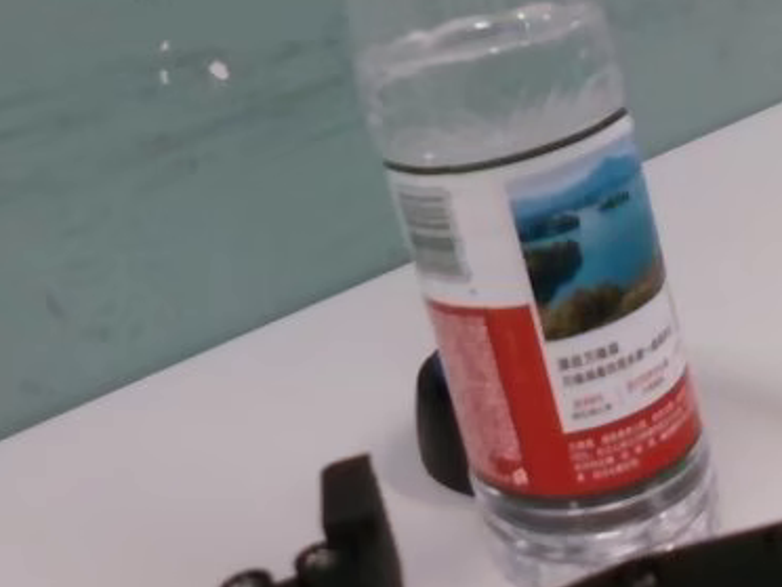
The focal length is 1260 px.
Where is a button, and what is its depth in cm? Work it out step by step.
Location: (436, 417)
Edge pixels: (420, 366), (451, 489)
Size in pixels = √((451 − 420)² + (489 − 366)²) = 127 px
True size ≈ 4.1 cm
Depth = focal length × true size ÷ size in pixels = 1260 × 4.1 ÷ 127 = 40.7 cm
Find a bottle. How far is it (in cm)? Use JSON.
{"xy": [528, 196], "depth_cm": 29.2}
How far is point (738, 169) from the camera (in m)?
0.646
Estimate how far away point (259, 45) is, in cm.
58.9
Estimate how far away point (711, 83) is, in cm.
71.6
